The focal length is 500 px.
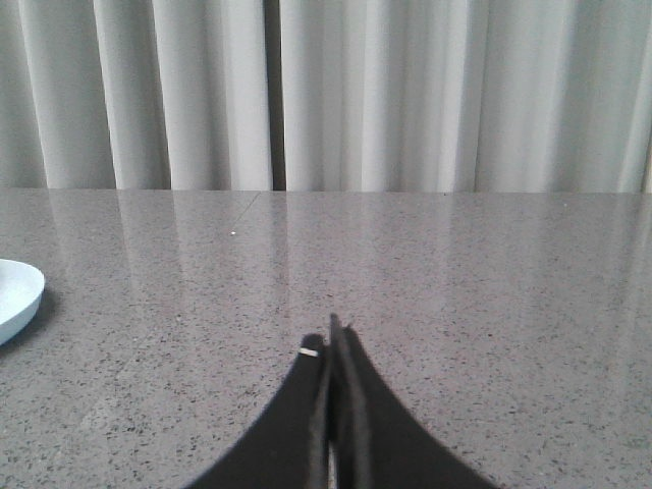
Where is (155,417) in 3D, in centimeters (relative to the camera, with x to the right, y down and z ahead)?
(-8.9, 9.8, 26.9)

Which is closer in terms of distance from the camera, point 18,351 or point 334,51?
point 18,351

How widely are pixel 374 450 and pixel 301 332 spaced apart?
287mm

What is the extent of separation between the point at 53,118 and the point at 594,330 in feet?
2.448

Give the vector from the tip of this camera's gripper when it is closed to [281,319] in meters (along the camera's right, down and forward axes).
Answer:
(-0.033, 0.032, 0.254)

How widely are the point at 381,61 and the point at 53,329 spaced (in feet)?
1.673

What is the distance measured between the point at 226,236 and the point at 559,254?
0.343m

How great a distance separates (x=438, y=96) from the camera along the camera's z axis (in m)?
0.699

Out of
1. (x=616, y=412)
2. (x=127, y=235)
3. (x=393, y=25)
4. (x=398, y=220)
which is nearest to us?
(x=616, y=412)

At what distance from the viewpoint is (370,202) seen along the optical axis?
695 mm

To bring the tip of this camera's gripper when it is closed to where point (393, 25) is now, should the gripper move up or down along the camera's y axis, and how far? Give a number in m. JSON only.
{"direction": "up", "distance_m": 0.304}

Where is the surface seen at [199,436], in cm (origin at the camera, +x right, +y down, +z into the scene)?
(-6.2, 10.3, 25.5)

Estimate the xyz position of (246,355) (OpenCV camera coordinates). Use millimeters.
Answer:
(-50, 79, 326)

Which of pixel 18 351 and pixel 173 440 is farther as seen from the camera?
pixel 18 351

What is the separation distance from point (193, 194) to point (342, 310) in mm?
433

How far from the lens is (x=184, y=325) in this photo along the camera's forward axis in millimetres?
363

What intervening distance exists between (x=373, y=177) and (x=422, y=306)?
36.6cm

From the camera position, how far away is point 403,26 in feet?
2.218

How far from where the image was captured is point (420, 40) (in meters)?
0.685

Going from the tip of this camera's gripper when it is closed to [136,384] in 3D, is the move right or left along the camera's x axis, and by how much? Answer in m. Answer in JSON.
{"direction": "left", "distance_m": 0.113}

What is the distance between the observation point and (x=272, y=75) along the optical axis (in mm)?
729

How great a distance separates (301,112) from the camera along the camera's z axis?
0.722 metres

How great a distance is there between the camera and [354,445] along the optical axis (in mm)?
71

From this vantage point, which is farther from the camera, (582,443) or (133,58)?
(133,58)

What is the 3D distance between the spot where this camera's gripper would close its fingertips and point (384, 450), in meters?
0.048

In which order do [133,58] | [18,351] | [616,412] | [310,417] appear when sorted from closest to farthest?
1. [310,417]
2. [616,412]
3. [18,351]
4. [133,58]

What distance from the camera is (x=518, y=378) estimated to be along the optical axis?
29.9cm
